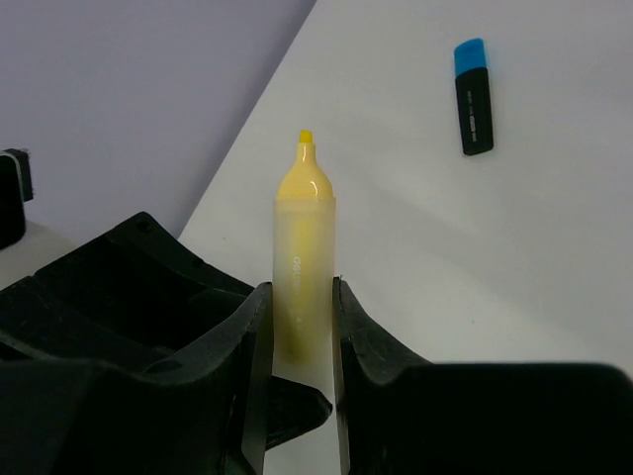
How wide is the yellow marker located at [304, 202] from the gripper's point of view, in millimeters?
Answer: 22 millimeters
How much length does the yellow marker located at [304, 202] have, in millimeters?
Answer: 86 millimeters
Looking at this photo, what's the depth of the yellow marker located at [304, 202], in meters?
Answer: 0.138 meters
